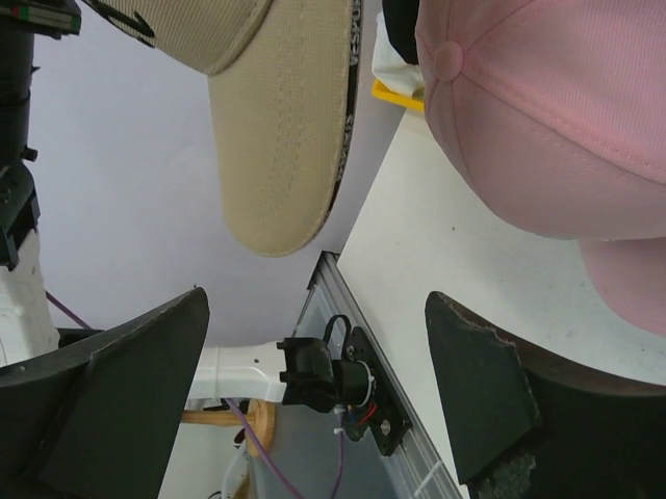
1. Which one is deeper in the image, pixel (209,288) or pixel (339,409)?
Pixel (209,288)
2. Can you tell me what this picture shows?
A robot gripper's dark fingers reach over a white table with a pink cap on it, while a tan cap hangs close to the camera and other robot parts are visible at the left.
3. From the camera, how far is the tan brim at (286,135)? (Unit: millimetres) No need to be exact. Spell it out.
One hundred thirty-three millimetres
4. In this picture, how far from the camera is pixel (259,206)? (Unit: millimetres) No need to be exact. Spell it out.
One hundred seventy-one millimetres
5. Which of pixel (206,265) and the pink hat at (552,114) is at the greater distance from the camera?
Pixel (206,265)
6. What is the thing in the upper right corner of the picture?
A pink baseball cap
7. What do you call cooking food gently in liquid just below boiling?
Simmering
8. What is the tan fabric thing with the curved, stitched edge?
It's the brim of a tan cap.
